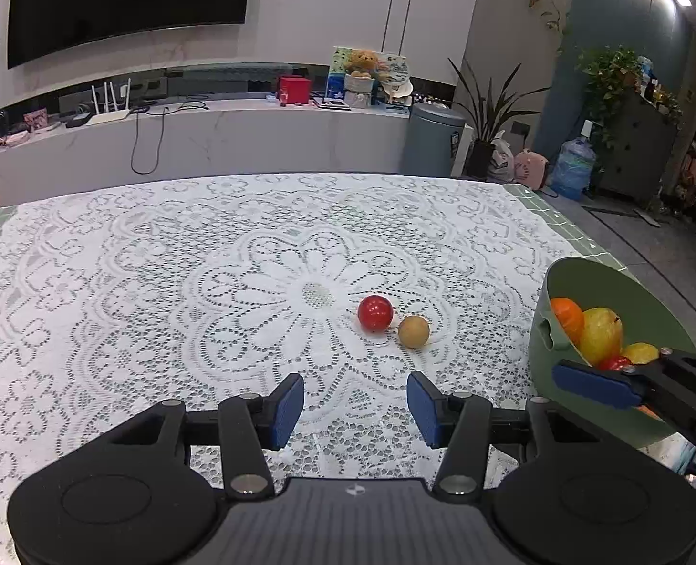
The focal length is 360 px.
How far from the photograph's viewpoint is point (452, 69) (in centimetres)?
169.7

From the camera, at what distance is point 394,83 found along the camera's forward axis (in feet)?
5.258

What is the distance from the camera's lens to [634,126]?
1.889 meters

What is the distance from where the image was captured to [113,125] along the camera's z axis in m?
1.149

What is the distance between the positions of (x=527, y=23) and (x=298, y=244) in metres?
2.259

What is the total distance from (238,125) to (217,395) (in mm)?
1407

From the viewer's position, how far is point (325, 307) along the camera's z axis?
309 millimetres

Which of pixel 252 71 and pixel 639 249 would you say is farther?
pixel 639 249

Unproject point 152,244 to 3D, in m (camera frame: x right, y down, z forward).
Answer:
(-0.218, -0.044, 0.353)

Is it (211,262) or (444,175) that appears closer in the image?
(211,262)

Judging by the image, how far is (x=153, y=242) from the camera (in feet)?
1.167

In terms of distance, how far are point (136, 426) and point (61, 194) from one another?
5.739ft

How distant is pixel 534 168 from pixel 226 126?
1.767 meters

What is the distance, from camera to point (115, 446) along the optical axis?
6.1cm

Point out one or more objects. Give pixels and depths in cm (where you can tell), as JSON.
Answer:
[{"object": "red fruit", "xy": [375, 313], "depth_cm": 28.6}, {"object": "lace-covered bench", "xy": [161, 273]}]

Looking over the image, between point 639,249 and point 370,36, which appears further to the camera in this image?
point 639,249

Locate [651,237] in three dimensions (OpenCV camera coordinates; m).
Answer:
(2.312, -0.375, 1.967)

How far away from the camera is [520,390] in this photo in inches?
10.38
